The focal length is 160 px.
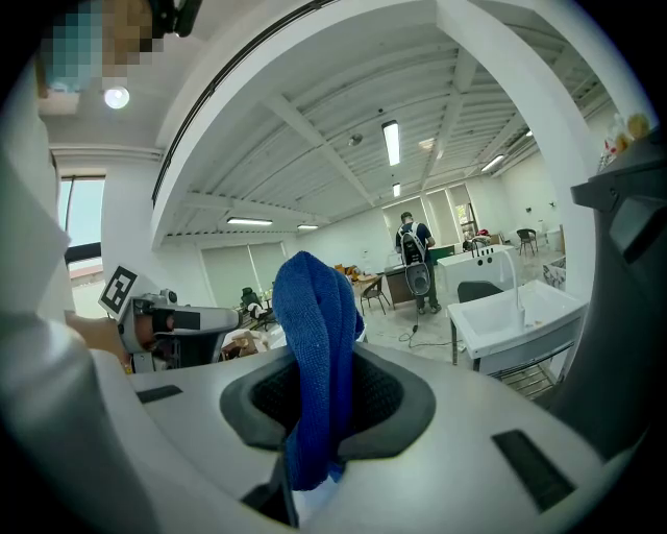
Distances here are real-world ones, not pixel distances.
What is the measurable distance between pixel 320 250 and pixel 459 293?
502.1cm

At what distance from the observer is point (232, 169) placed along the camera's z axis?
1.85 m

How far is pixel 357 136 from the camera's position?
4.972 feet

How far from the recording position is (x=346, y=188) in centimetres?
373.6

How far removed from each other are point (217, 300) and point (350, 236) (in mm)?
4646

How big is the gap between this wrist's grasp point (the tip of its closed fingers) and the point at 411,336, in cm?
219.6

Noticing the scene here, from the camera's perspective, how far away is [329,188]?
3.50 metres

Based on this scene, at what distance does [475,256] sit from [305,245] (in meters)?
5.15

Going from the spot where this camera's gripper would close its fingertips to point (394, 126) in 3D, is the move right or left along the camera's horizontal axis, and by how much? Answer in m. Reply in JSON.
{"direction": "right", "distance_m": 0.748}

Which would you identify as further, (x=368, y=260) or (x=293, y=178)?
(x=368, y=260)

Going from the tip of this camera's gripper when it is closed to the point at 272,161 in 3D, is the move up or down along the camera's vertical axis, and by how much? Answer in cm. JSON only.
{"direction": "up", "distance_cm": 158.4}

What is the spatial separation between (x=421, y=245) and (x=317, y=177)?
229.9cm

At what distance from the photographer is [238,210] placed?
3020 mm

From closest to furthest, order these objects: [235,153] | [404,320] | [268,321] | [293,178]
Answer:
[235,153], [404,320], [293,178], [268,321]

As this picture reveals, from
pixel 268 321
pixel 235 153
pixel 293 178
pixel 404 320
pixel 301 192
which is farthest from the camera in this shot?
pixel 268 321

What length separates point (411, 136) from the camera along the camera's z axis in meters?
2.08

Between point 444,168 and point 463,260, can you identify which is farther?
point 444,168

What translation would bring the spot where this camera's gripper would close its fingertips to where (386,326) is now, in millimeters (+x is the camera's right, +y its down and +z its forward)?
(857, 924, 2171)

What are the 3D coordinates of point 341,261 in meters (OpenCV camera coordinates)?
(0.361, -0.109, 5.759)

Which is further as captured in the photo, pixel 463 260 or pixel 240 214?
pixel 240 214

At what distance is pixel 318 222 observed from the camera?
17.224 feet

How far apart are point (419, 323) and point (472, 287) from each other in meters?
1.25

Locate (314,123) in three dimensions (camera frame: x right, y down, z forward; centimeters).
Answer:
(-21.0, -171.0, 153.0)

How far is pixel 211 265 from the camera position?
3704 millimetres

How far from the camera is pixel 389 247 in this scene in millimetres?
5145

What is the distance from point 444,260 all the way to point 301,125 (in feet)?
10.80

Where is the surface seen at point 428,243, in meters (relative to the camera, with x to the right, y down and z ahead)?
(1.413, -0.300, 2.060)
